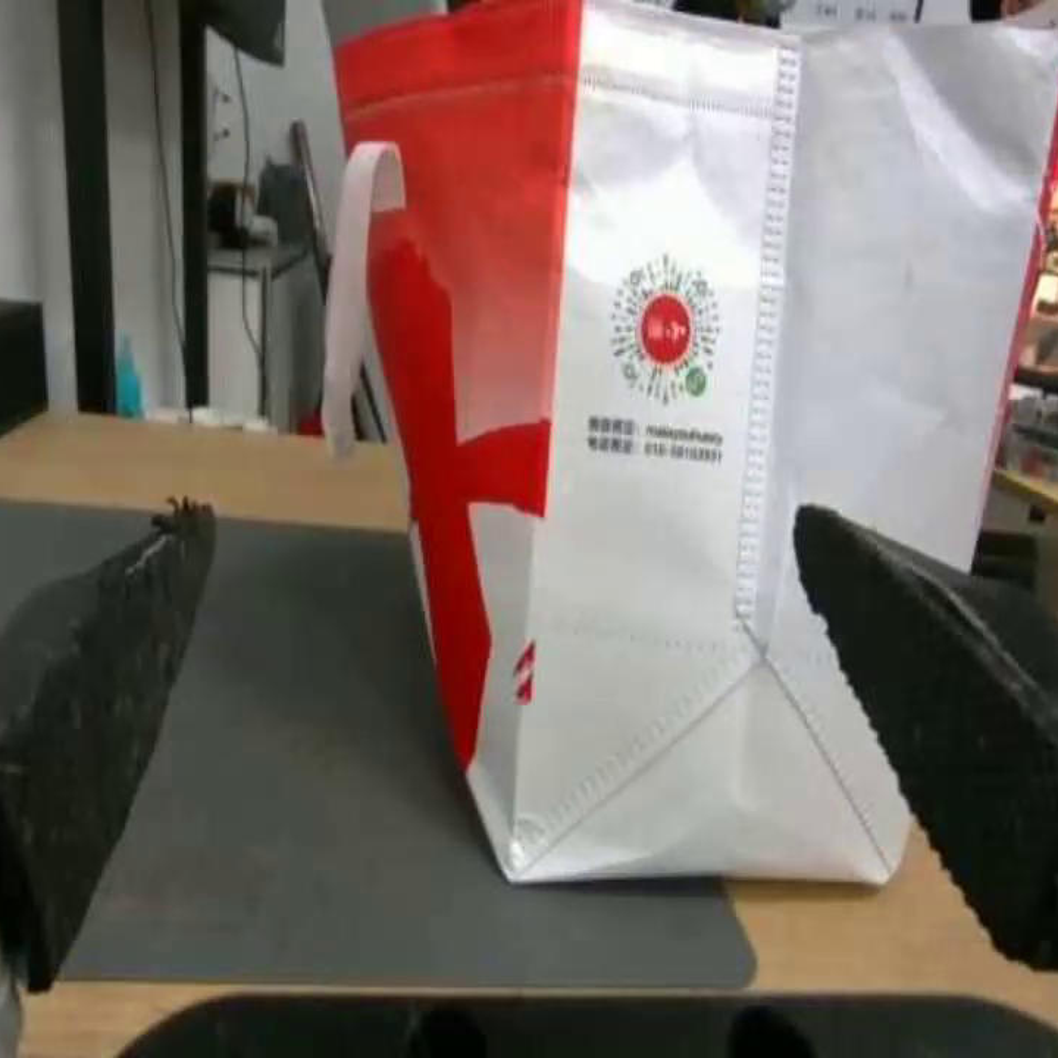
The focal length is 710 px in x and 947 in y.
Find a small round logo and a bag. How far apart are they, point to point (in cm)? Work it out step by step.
Small round logo: at (664, 329), depth ≈ 29.8 cm
Bag: at (691, 440), depth ≈ 30.3 cm
Difference in the image plane ≈ 3.6 cm
Depth difference = 30.3 - 29.8 = 0.5 cm
Straight-line distance = √(difference in the image plane² + depth difference²) = √(3.6² + 0.5²) = 3.6 cm
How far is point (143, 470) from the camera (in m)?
0.718
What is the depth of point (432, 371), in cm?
34.1
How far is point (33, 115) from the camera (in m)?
0.927
